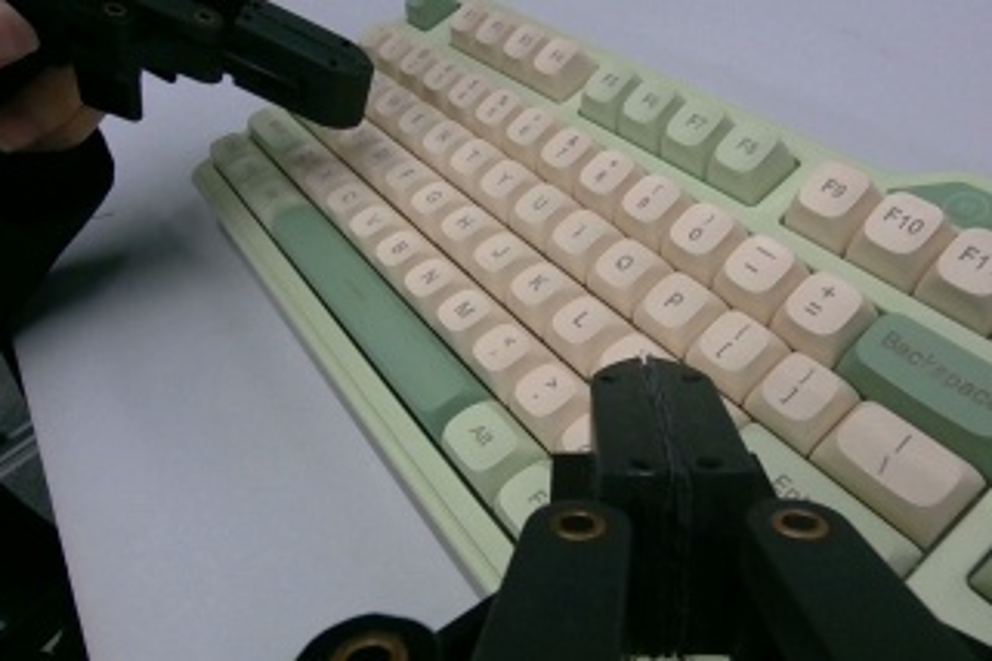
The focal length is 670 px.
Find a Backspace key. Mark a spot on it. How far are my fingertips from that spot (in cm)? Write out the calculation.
Where the fingertips would meet: pixel (639, 409), depth ≈ 11.2 cm
Backspace key: pixel (947, 396), depth ≈ 13.0 cm
Forward = object depth − fingertip depth = 13.0 − 11.2 = 1.8 cm
Right of the fingertips ≈ 6.1 cm
Down from the fingertips ≈ -0.1 cm
Straight-line distance = √(forward² + right² + down²) = √(1.8² + 6.1² + (-0.1)²) = 6.4 cm
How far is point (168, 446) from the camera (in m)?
0.219
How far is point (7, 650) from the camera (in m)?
0.406
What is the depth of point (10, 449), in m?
1.147
